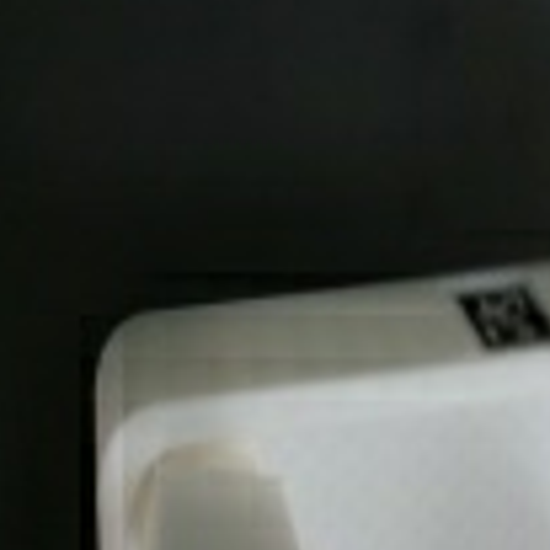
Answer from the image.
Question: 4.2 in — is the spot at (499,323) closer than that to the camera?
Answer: no

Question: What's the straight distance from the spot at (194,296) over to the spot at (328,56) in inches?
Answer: 1.9 in

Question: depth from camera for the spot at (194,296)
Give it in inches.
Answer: 8.5 in

